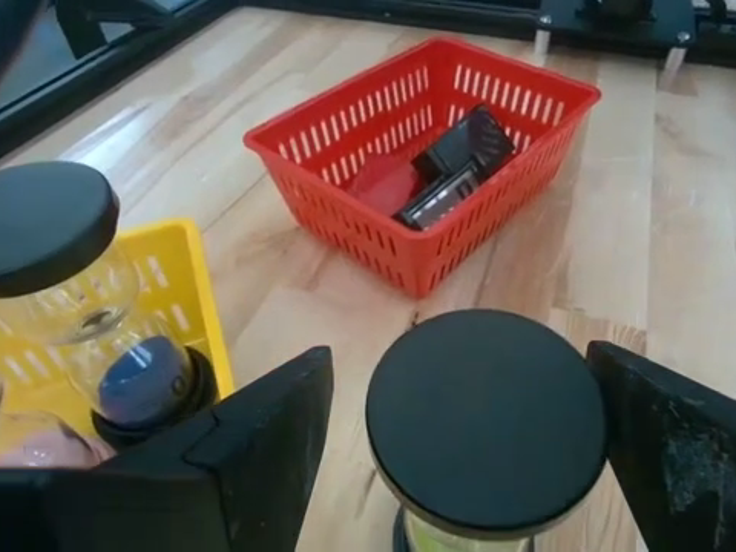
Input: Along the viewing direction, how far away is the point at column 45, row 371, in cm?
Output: 21.2 cm
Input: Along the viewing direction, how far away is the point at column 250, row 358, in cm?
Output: 22.4 cm
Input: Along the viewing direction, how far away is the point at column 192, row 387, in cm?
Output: 20.0 cm
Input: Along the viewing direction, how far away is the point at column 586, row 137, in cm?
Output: 32.0 cm
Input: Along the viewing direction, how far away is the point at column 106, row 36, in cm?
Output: 46.8 cm
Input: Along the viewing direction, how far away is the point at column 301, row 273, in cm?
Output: 25.6 cm
